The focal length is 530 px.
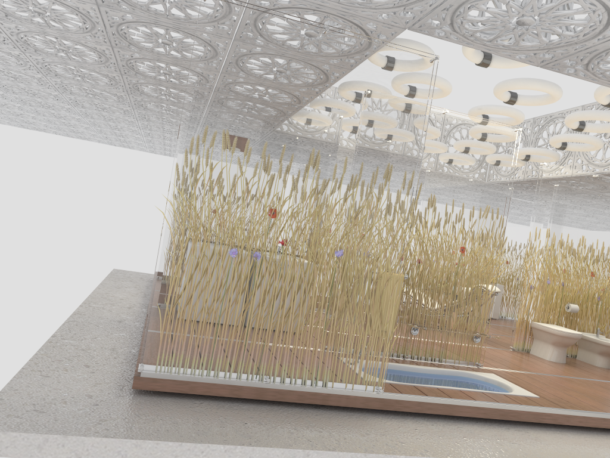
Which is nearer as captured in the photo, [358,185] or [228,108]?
[228,108]

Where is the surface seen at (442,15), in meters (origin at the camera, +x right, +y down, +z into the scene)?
(1.08, -1.67, 4.14)

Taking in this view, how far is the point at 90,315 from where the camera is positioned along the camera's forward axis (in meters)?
5.76

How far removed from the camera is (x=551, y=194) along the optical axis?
7.25 m

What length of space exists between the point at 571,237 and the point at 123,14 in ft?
20.6

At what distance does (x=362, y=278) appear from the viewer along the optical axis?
393cm

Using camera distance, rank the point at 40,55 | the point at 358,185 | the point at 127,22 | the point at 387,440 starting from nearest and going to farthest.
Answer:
1. the point at 387,440
2. the point at 358,185
3. the point at 127,22
4. the point at 40,55

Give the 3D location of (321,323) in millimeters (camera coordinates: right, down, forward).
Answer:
(124, 690, 3859)

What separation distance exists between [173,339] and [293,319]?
84 cm

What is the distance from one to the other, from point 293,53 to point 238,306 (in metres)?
1.83

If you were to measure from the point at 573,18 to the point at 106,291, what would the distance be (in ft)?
21.1

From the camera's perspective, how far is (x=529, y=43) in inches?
157

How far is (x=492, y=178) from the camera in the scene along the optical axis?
18.3 ft

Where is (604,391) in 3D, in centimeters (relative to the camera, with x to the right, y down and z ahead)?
(313, 170, 552)

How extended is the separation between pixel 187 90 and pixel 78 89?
591cm

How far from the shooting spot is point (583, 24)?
353cm

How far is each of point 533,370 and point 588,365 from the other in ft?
4.98

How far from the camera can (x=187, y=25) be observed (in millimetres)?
4814

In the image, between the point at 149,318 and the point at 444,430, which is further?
the point at 444,430

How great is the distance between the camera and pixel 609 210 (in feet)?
24.6

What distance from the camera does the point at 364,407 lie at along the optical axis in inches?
157

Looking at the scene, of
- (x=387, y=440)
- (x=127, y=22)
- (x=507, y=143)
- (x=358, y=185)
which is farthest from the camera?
(x=507, y=143)
